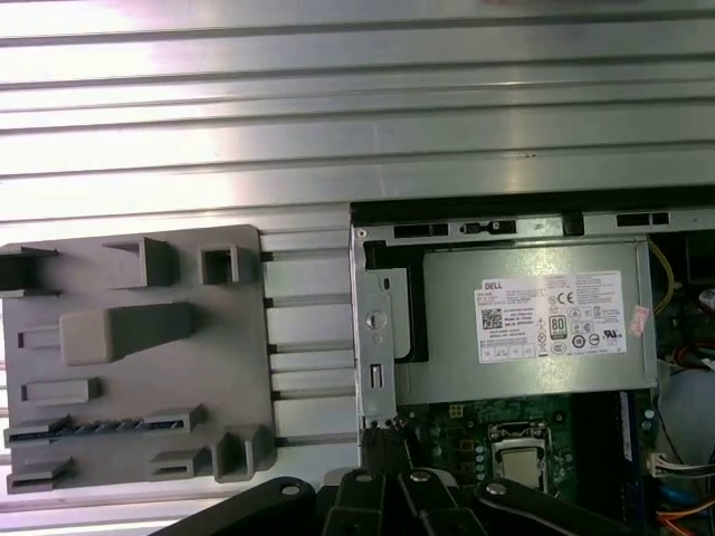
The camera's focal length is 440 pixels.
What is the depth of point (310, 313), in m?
0.38
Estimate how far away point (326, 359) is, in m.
0.38
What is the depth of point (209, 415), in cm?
36.9
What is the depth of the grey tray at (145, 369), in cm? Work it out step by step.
Physical span ≈ 20.4 cm
Edge pixels: (127, 236), (143, 481)
Span in pixels = √((143 − 127)² + (481 − 236)²) = 246 px
Distance from the camera = focal length × physical span / span in pixels = 440 × 20.4 / 246 = 36.5 cm
